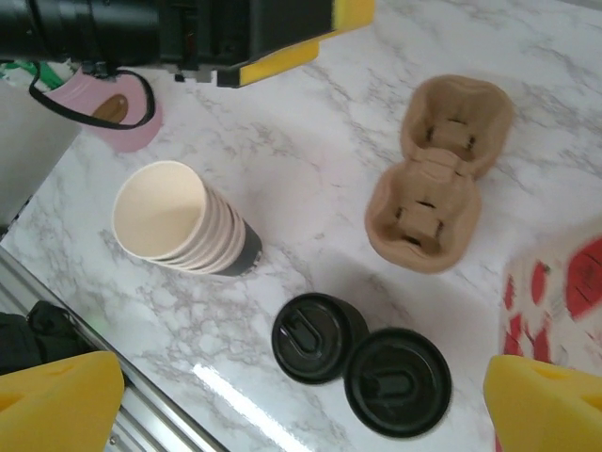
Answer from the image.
Query: If the photo were rotated 180 degrees, which side of the cup would the black lid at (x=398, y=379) be on, right or left?
Result: left
Query: To decrease the gap between the cup and the black lid by moving only the cup, do I sweep it left or right in the image?
Result: right
